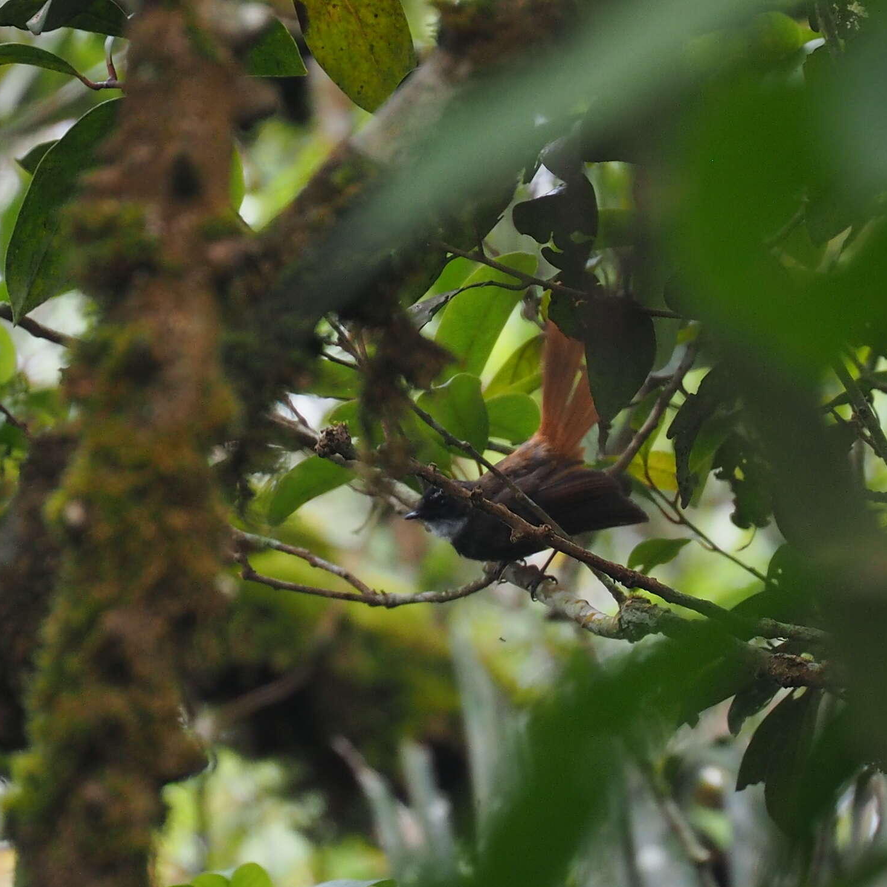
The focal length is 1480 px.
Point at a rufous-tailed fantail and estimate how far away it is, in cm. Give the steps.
Pixel: (539, 473)
Edge pixels: (475, 559), (589, 387)
Apparent span = sqrt((589 - 475)**2 + (559 - 387)**2) = 206 px
True span ~ 9.7 cm
Distance = focal length * true span / apparent span = 1480 * 9.7 / 206 = 69.7 cm
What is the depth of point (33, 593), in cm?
59.5
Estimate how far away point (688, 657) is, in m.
0.282
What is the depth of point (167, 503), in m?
0.332
